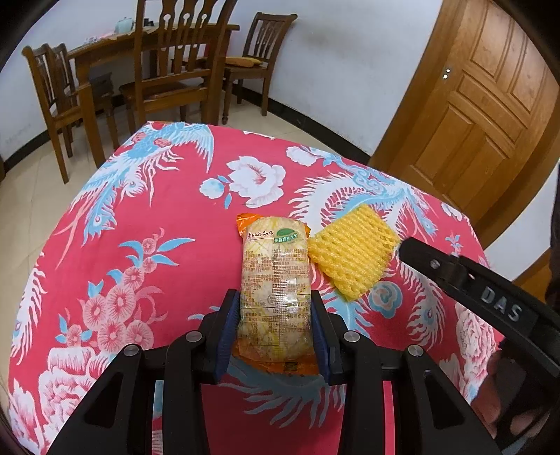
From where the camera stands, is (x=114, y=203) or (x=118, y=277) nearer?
(x=118, y=277)

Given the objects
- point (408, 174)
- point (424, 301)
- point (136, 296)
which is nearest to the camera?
point (136, 296)

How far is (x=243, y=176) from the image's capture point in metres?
0.201

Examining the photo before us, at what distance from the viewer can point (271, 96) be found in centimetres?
154.2

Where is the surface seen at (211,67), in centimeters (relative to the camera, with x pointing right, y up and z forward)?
(-27.8, 76.1, 69.9)

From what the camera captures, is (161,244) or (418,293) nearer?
(161,244)

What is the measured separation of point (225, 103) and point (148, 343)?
1561 mm

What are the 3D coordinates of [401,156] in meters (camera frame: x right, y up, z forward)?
(0.903, 0.592, 1.266)

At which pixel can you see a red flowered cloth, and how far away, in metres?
[139, 224], 0.145 metres

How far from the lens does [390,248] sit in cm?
16.8

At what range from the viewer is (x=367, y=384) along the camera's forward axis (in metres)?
0.052

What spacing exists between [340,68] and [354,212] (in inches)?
56.87

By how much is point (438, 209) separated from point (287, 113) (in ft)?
5.262

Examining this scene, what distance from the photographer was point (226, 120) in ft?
4.462

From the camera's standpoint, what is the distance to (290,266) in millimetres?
122

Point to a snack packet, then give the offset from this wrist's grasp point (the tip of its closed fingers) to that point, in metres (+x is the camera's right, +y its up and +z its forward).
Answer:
(274, 285), offset (0.000, 0.010, -0.015)

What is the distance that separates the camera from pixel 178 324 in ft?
0.370

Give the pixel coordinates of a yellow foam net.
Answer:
(352, 257)

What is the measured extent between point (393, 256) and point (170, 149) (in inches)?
10.10

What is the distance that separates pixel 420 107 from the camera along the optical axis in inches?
36.76
